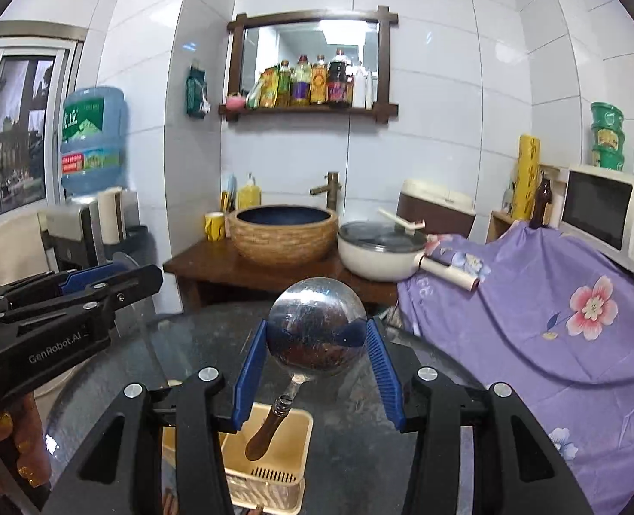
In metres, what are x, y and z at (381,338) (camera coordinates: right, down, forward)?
(0.026, 0.033, 0.101)

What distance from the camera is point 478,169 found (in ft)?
3.172

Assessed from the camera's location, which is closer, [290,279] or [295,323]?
[295,323]

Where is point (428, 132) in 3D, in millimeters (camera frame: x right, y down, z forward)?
(474, -529, 957)

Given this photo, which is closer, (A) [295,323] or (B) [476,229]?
(A) [295,323]

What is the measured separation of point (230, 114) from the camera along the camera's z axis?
100.8 cm

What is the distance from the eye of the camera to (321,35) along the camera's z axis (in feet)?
2.829

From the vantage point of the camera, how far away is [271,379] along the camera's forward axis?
41.8 centimetres

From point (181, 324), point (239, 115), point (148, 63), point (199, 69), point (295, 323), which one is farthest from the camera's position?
point (239, 115)

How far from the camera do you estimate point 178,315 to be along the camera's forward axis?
56.4 centimetres

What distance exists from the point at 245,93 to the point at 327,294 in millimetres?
1225

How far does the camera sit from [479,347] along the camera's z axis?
1.819 ft

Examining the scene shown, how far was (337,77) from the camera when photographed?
84.0cm

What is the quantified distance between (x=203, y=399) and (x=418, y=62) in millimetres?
1266

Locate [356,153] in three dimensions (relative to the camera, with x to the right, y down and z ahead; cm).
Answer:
(16.7, -43.5, 104.5)

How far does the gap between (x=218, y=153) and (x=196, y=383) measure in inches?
48.77

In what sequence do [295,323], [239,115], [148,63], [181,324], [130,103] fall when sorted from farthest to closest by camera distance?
[239,115], [130,103], [148,63], [181,324], [295,323]

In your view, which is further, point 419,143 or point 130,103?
point 419,143

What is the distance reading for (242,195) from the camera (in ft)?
3.624

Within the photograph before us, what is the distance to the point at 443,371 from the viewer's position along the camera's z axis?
0.430 metres

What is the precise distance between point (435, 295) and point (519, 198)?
608mm

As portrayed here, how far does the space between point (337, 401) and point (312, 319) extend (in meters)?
0.328

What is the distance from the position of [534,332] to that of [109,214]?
1.261 metres
